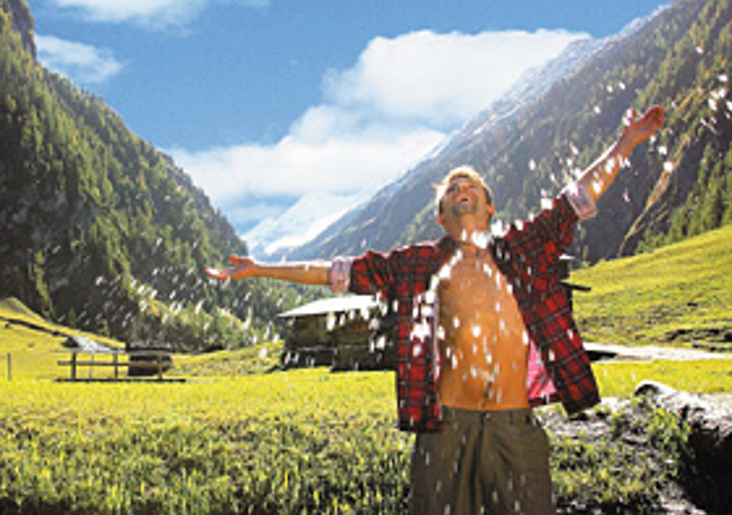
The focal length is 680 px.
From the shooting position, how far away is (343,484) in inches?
337

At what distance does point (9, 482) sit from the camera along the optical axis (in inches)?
333

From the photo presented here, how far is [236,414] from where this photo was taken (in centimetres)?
1297

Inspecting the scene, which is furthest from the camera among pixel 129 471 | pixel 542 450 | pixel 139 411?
pixel 139 411

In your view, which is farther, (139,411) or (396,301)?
(139,411)

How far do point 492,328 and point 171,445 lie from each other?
7.23 meters

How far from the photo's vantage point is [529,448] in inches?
175

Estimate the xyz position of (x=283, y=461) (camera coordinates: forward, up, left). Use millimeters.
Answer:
(9343, -2870, 1210)

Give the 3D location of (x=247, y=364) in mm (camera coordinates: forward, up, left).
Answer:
(60238, -9844, 11118)

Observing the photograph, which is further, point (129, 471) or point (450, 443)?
point (129, 471)

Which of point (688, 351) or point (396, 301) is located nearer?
point (396, 301)

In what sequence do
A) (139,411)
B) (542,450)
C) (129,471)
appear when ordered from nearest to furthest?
(542,450) → (129,471) → (139,411)

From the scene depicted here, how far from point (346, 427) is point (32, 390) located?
13516mm

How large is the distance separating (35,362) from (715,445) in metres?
74.3

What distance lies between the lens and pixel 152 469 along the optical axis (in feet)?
30.0

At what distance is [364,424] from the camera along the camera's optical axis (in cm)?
1134

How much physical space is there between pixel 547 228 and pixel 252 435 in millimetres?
7526

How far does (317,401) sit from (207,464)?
6390 millimetres

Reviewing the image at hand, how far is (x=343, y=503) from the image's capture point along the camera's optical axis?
8175 mm

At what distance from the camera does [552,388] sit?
4.73 metres

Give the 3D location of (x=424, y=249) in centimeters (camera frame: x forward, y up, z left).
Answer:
(503, 4, -37)

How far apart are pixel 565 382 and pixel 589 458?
494 centimetres

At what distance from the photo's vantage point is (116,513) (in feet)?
25.7
